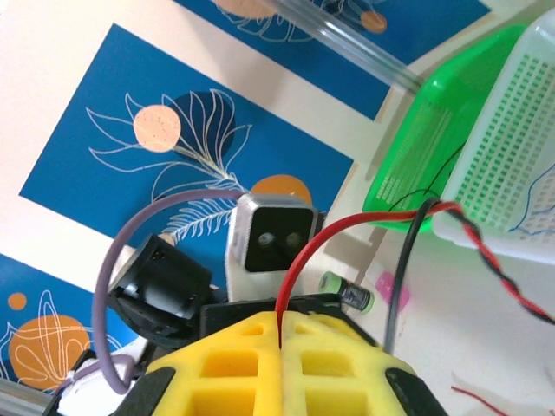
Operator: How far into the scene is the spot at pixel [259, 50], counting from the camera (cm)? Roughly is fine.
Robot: Depth: 78 cm.
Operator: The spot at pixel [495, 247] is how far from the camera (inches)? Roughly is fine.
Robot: It's roughly 14 in from the lens.
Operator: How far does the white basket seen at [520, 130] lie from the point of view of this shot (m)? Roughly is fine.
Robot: Close to 0.47 m.
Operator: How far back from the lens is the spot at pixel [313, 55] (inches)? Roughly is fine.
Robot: Roughly 32 in from the viewpoint.
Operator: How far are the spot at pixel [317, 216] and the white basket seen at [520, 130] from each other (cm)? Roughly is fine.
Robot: About 43 cm.
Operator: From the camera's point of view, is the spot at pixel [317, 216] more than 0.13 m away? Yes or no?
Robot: yes
